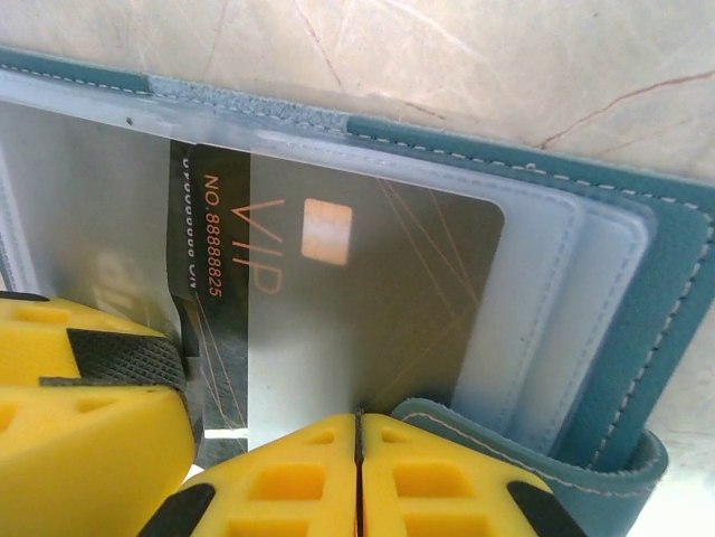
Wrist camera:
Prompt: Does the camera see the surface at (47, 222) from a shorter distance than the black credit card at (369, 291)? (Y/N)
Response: N

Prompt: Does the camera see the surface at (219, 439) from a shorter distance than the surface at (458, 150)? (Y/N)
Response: N

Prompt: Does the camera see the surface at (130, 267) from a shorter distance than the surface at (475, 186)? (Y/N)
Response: N

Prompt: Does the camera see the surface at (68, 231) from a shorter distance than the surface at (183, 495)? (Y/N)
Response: N

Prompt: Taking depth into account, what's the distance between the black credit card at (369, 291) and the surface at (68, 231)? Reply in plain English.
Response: The surface at (68, 231) lies at a distance from the black credit card at (369, 291) of about 7.1 centimetres.

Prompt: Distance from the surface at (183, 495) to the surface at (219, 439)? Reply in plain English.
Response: The estimated distance from the surface at (183, 495) to the surface at (219, 439) is 4.8 centimetres.

